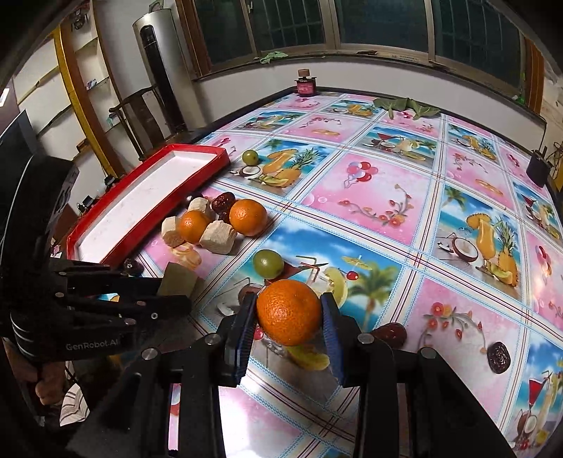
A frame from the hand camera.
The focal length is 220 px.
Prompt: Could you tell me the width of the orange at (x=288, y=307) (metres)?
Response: 0.033 metres

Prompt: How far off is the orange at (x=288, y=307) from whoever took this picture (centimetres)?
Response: 10.2 centimetres

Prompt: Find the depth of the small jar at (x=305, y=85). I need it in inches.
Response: 20.2 inches

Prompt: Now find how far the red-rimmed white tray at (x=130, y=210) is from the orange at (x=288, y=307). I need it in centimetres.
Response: 34.0 centimetres

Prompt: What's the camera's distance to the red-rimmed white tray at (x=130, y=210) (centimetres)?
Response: 29.3 centimetres

